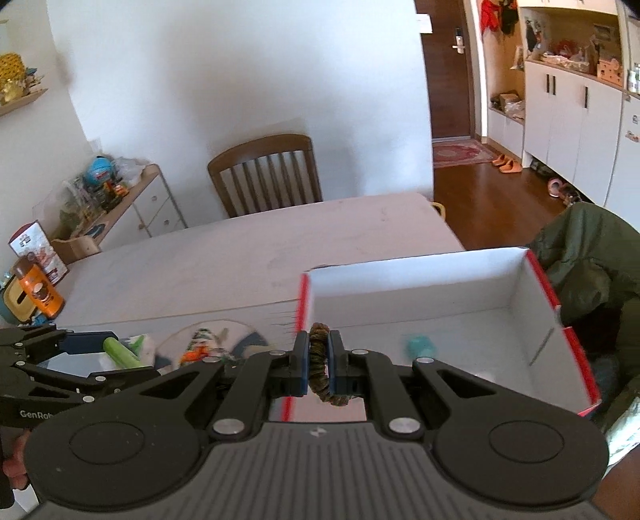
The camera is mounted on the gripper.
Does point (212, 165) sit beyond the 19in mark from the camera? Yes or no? Yes
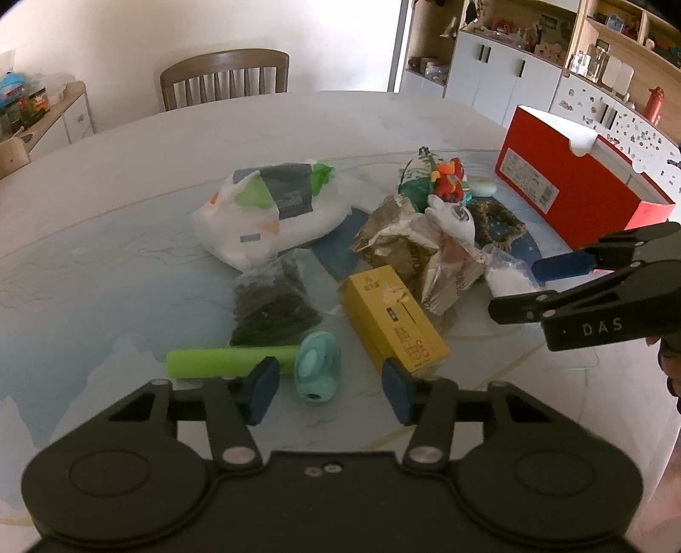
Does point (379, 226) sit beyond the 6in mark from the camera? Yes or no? Yes
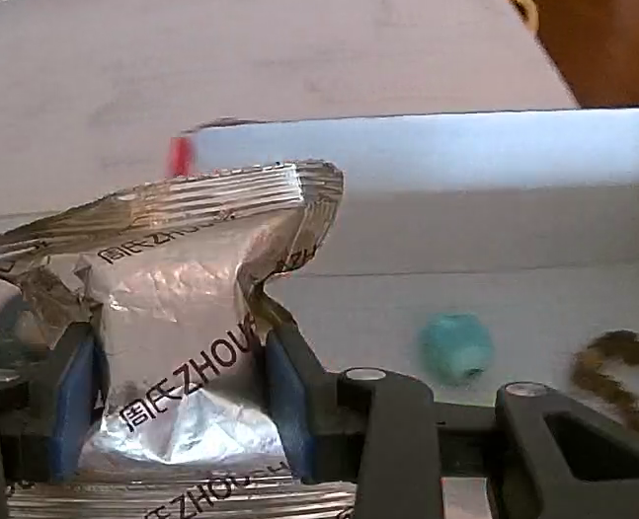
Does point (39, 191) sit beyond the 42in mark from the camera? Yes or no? No
